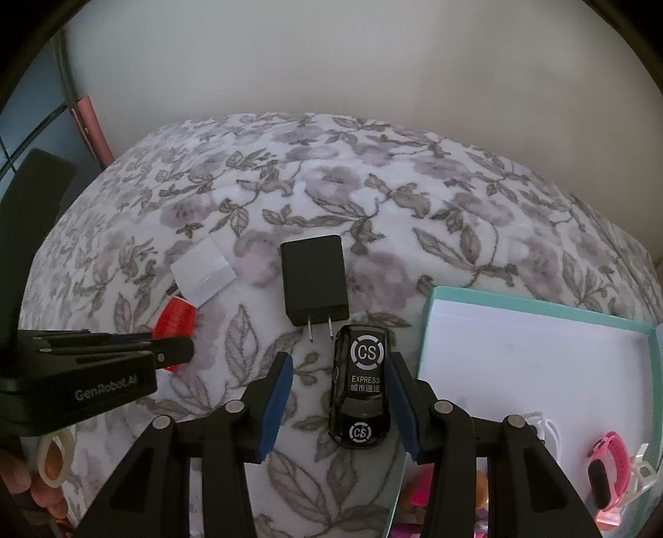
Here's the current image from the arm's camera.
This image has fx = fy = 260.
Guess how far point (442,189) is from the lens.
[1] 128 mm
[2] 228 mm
[2]
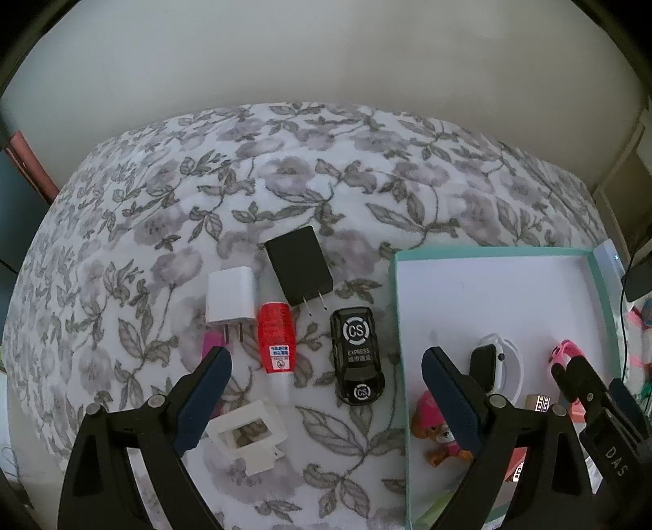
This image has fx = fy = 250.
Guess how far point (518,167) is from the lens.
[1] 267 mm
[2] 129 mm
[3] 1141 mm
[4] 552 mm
[1]
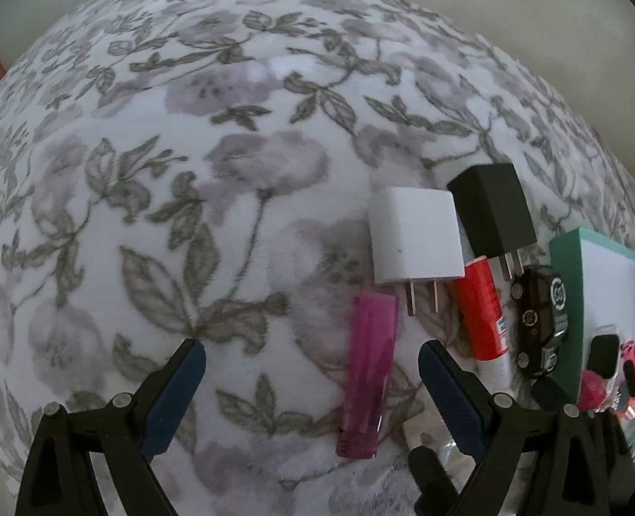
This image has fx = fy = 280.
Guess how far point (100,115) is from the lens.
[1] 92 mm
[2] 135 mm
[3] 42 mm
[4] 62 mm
[2]
